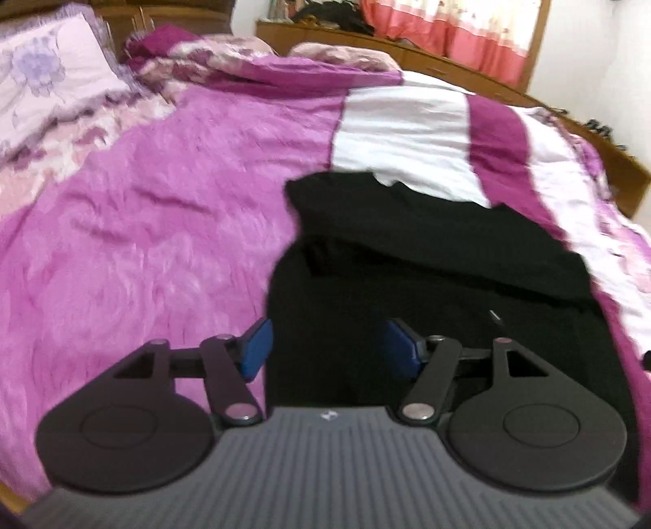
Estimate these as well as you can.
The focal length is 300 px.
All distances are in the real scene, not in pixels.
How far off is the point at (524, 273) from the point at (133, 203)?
19.7 inches.
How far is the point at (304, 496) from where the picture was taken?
1.5 inches.
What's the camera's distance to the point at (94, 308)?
7.4 inches.
